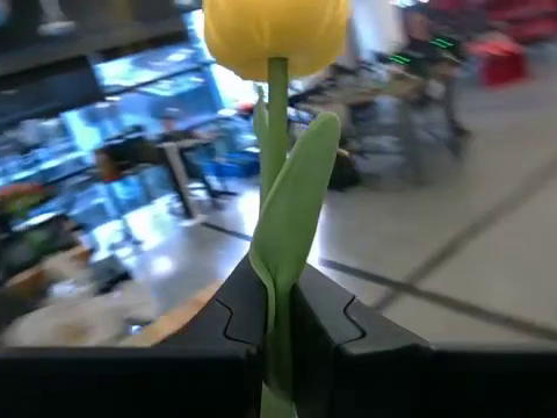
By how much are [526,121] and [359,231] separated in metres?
2.538

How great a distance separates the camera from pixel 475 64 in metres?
4.953

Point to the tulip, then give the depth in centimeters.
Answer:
(276, 34), 9.5 centimeters

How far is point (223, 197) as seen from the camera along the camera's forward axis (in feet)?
16.043

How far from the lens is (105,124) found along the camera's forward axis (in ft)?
14.536

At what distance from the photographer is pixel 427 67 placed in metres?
3.338

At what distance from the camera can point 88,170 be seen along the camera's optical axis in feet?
13.722

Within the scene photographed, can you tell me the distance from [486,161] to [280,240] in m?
3.845

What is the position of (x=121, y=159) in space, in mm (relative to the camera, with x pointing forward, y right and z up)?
(3984, -1732, 544)

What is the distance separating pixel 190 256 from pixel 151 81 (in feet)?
8.447

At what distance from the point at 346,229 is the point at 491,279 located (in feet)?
3.894

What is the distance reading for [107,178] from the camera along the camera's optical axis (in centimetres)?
393.0

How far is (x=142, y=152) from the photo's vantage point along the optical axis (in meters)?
4.082

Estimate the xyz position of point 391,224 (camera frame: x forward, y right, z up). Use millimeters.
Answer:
(2887, 830, -115)

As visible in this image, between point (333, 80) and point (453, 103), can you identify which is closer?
point (453, 103)

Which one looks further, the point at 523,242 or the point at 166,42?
the point at 166,42

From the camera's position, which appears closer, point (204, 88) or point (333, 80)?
point (333, 80)

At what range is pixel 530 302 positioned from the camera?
5.844ft
